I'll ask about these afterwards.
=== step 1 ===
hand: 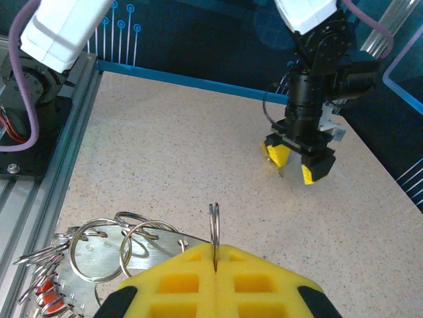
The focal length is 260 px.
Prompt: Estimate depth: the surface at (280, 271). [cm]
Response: 7.0 cm

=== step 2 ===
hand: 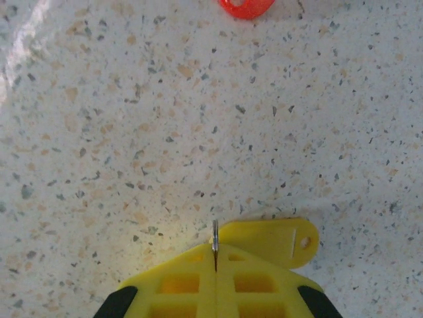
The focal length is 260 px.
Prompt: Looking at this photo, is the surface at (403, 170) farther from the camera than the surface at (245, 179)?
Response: Yes

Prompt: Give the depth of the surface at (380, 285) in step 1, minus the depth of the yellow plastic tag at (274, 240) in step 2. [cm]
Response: 29.1 cm

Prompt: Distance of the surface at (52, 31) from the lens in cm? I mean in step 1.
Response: 29.6 cm

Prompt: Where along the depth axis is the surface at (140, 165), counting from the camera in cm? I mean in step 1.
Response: 43.2 cm

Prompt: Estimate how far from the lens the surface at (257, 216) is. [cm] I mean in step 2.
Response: 10.4 cm

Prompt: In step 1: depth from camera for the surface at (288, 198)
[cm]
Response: 47.7 cm

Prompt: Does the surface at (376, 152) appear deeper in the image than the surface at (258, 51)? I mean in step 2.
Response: Yes

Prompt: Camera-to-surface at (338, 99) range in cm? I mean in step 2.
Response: 11.0 cm

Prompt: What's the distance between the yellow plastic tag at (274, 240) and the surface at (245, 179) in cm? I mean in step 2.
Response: 2.8 cm

